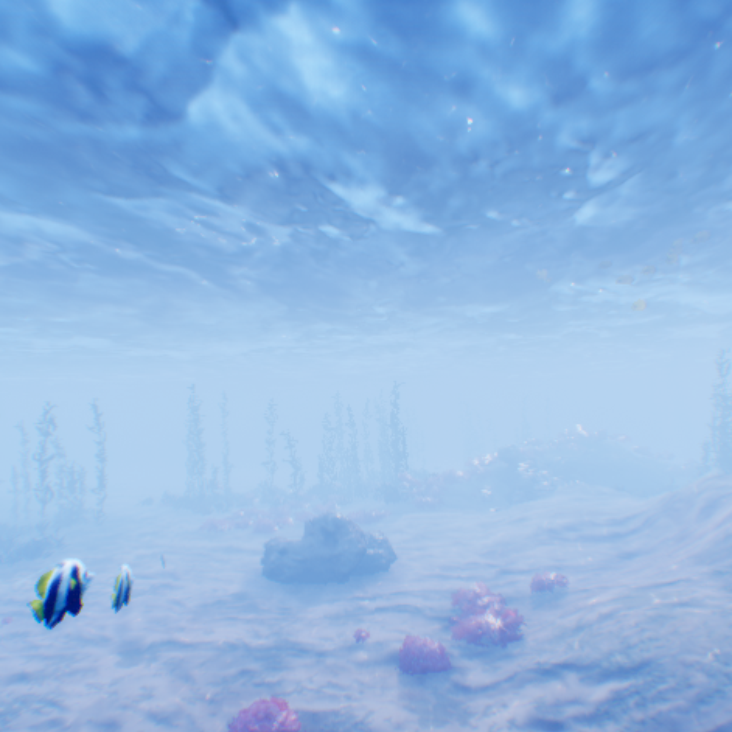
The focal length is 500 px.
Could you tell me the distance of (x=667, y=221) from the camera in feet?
63.5

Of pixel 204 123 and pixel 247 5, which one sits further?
pixel 204 123

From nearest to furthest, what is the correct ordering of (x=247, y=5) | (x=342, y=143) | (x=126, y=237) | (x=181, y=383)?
(x=247, y=5) < (x=342, y=143) < (x=126, y=237) < (x=181, y=383)

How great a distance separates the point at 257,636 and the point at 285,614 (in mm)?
1533

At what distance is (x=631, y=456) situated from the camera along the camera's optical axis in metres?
39.0

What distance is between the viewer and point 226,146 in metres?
13.2

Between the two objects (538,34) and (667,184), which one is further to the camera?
(667,184)

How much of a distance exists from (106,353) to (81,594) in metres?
46.5

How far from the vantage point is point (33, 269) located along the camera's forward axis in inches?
864

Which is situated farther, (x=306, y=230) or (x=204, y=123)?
(x=306, y=230)

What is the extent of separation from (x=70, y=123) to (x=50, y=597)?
12086 millimetres

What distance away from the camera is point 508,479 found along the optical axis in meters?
34.4

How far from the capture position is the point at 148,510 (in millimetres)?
34040

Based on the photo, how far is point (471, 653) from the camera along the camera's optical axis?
11091 millimetres

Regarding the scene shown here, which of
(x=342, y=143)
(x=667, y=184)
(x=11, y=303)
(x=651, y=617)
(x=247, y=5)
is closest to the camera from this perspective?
(x=247, y=5)

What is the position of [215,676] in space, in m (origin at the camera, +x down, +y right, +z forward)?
(6.92, -3.35, 10.53)

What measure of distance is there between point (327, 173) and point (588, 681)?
13.8 m

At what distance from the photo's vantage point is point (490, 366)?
6762 centimetres

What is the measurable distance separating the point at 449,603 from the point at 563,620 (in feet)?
12.2

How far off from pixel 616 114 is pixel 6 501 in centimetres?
5034

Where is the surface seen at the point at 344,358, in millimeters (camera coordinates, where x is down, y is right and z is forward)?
(-611, -2381, 54279)

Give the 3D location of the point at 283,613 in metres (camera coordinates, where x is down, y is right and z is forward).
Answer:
(7.33, -2.43, 14.15)

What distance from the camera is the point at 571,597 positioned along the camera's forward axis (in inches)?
511
